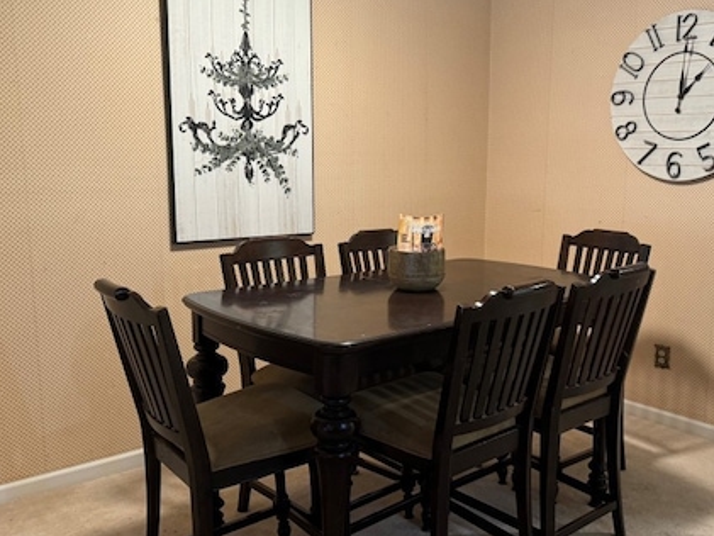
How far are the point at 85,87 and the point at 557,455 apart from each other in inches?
87.7

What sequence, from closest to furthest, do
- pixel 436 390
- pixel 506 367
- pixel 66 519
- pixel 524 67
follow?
pixel 506 367
pixel 436 390
pixel 66 519
pixel 524 67

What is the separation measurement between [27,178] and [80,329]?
2.02 ft

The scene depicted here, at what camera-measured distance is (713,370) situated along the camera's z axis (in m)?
3.31

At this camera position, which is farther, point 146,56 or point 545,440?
point 146,56

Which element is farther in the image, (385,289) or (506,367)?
(385,289)

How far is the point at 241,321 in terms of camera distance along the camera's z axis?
2.09 m

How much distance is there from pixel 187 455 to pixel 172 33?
74.7 inches

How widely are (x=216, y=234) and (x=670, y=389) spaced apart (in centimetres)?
233

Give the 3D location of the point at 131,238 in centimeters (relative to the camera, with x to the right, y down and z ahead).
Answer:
(-92, -12, 307)

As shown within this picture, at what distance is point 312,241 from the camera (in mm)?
3602

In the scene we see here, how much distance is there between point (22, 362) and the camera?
287 centimetres

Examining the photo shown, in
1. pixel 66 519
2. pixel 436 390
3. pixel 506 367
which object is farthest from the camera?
pixel 66 519

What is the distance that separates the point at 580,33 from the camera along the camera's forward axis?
3.72 m

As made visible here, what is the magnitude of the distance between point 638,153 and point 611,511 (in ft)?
6.08

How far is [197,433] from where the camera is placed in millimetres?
1854

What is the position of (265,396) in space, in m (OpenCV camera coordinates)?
(-0.28, 0.40, 2.27)

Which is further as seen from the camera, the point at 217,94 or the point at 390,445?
the point at 217,94

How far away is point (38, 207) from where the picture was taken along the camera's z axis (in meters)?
2.85

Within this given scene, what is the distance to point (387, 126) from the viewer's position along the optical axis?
384 cm

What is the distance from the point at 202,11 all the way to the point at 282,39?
0.40 m

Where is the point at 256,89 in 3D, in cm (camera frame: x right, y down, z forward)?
(-45, -81, 330)

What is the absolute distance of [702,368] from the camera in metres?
3.35
